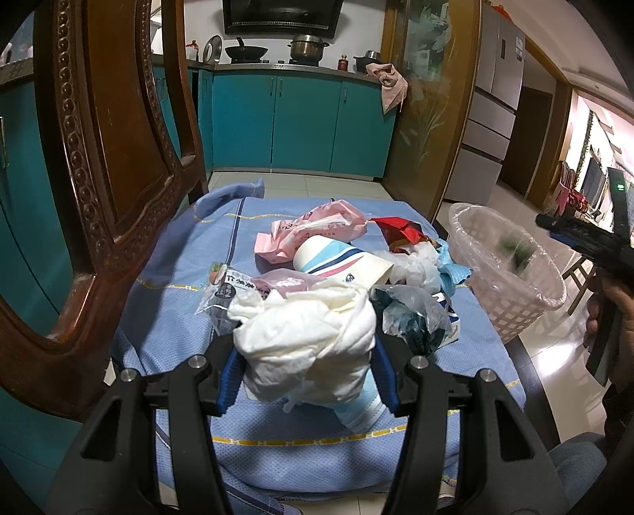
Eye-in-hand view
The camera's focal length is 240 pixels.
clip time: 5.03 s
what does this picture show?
a black two-jawed gripper holds a crumpled white bundle over a pile of bags and wrappers on a blue cloth, with a kitchen behind.
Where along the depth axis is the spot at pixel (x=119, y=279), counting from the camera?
About 15.1 centimetres
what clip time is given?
5.03 s
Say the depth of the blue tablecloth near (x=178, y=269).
About 27.5 centimetres
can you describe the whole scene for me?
a black gripper is holding a crumpled white bundle above a blue cloth scattered with plastic bags, wrappers and a striped paper cup. a carved wooden chair back is on the left and a white basket lined with a clear bag is on the right, where someone's hand also holds a black device. teal kitchen cabinets with pots on the counter are in the background.
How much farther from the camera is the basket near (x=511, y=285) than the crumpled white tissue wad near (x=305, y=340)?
About 14.1 centimetres
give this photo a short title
gripper clearing up kitchen litter
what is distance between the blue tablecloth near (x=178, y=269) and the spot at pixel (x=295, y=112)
About 147.5 centimetres
